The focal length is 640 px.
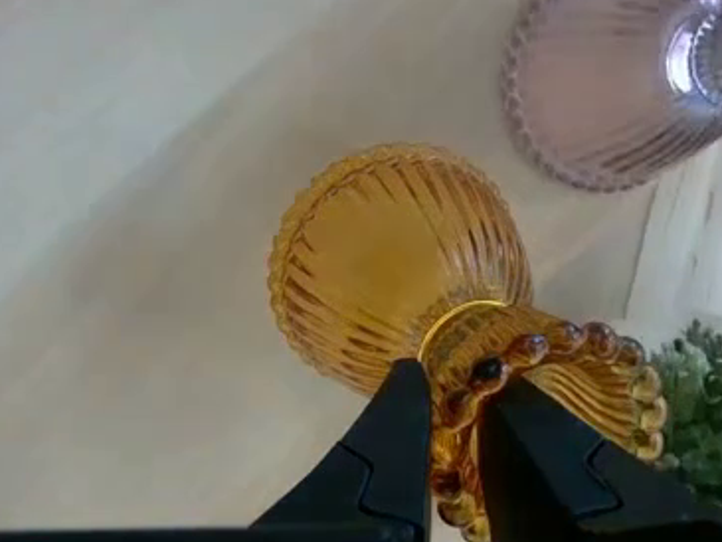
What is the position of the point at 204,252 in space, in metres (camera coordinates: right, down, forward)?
(-0.045, -0.005, 0.193)

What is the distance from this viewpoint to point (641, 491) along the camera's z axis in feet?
0.205

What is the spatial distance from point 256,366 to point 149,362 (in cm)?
3.1

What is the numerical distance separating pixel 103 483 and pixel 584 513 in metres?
0.175

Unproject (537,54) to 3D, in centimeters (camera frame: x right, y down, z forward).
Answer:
(5.3, -6.5, 19.0)

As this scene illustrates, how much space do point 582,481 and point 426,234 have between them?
3.64 inches

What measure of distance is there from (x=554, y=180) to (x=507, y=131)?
0.074 ft

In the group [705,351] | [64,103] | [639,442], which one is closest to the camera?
[639,442]

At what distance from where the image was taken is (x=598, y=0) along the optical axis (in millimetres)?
180

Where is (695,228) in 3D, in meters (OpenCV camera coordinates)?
(0.203, -0.026, 0.376)

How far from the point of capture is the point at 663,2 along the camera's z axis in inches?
6.49

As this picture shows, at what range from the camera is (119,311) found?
191 mm

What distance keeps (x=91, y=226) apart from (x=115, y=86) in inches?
1.55

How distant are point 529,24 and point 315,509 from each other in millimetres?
173

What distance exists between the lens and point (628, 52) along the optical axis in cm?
16.6

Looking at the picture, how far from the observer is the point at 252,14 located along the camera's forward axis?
0.184 meters

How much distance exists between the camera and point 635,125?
168 mm

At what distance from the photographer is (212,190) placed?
190mm

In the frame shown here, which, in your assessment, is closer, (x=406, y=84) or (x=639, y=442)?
(x=639, y=442)

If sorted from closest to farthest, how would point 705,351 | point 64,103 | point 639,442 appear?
point 639,442, point 64,103, point 705,351

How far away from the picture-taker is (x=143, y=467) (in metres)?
0.200

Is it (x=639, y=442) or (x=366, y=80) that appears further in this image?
(x=366, y=80)

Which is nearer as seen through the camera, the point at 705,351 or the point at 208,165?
the point at 208,165
